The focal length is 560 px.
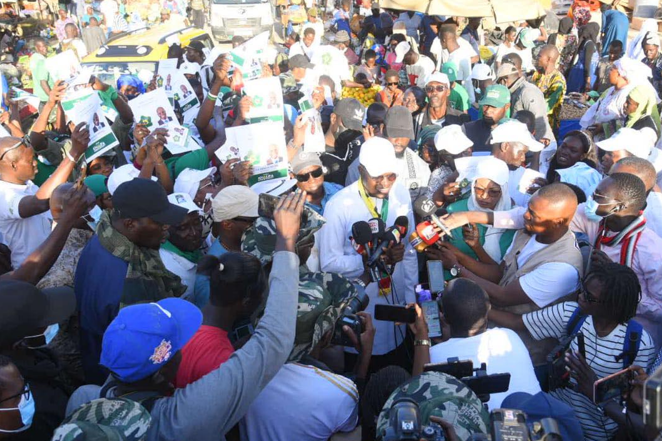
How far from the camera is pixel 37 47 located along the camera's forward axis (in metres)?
10.2

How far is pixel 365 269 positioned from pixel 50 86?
258 inches

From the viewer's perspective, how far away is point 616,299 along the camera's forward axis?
2.72 m

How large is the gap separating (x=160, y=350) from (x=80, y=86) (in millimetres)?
4124

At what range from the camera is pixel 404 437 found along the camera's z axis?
1.72 meters

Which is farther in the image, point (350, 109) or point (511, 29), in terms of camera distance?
point (511, 29)

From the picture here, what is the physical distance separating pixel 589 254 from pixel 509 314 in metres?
0.65

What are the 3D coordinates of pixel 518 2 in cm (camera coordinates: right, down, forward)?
(313, -365, 934)

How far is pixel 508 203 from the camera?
170 inches

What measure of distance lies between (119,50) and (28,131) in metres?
4.60

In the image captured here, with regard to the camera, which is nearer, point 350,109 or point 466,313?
point 466,313

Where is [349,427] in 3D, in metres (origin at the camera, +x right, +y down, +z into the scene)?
(0.08, 0.93, 2.51)

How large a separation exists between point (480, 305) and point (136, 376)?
5.21 ft

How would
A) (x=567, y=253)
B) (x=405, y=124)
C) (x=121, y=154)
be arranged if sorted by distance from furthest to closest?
(x=121, y=154)
(x=405, y=124)
(x=567, y=253)

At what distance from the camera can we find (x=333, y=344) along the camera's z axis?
2997 millimetres

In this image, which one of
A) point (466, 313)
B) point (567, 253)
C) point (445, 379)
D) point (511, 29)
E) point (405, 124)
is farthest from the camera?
point (511, 29)

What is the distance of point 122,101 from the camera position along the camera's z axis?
6922 mm

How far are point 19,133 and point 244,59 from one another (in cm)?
272

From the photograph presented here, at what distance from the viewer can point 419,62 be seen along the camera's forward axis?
8.82 meters

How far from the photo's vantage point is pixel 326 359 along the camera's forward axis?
3.10 metres

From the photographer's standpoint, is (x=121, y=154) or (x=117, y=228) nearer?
(x=117, y=228)

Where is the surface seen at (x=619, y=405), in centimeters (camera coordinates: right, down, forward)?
(124, 80, 241)

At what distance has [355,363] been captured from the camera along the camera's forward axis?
11.8 feet
